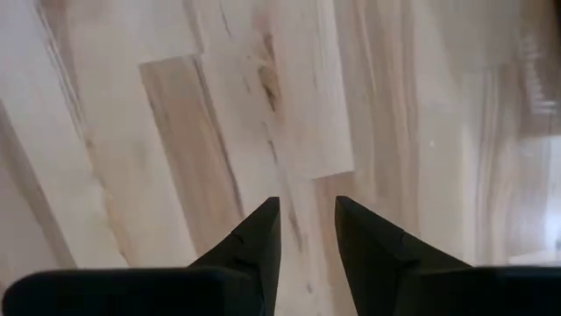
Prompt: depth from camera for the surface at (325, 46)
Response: 192 millimeters

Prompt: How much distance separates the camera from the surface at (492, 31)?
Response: 201 millimeters

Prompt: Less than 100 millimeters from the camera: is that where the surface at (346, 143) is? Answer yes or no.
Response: no

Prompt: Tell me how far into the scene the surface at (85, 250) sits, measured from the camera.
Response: 209 millimeters

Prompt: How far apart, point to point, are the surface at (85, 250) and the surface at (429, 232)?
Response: 271 millimeters

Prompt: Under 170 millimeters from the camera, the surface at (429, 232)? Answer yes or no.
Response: no

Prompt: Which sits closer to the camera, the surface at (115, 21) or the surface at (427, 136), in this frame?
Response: the surface at (115, 21)

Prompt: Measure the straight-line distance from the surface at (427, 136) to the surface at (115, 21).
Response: 228 millimeters

